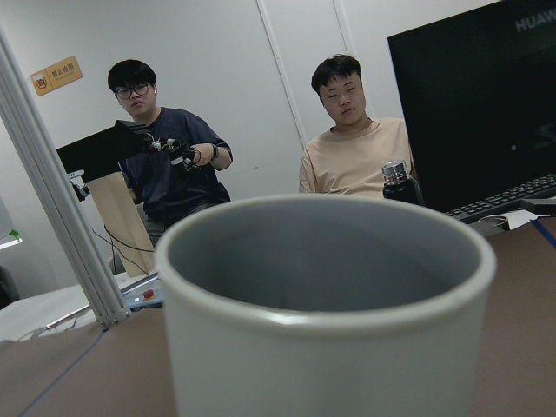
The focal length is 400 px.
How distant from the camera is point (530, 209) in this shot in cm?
78.5

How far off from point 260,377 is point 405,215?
7.0cm

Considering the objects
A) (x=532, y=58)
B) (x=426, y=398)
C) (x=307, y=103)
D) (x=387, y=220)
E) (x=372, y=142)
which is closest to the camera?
(x=426, y=398)

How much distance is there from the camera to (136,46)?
2577 mm

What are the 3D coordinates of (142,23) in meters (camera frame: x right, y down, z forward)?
(-0.864, -1.157, 2.531)

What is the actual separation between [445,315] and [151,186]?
1.880 meters

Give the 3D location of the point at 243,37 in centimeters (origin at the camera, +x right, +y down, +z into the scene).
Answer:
(-21.6, -103.6, 245.6)

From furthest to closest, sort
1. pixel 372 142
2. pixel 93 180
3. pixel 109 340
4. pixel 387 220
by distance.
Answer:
pixel 372 142 > pixel 93 180 > pixel 109 340 > pixel 387 220

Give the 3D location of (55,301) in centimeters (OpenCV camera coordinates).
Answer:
(-89.2, 37.8, 159.9)

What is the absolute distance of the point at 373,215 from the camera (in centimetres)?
13.1

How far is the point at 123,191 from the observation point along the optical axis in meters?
1.523

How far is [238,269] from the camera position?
0.444 ft

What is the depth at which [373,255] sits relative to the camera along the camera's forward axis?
5.27 inches

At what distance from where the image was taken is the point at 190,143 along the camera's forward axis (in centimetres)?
188.0

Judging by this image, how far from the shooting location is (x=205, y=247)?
0.409 ft

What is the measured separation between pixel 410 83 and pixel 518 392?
1.536 ft

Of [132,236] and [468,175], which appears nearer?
[468,175]

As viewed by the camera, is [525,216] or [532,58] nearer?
[532,58]

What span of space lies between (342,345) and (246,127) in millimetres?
2605

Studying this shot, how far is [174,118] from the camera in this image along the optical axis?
1879mm

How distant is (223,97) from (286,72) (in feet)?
1.418

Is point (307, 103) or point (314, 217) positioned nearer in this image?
point (314, 217)

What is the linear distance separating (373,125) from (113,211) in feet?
3.509
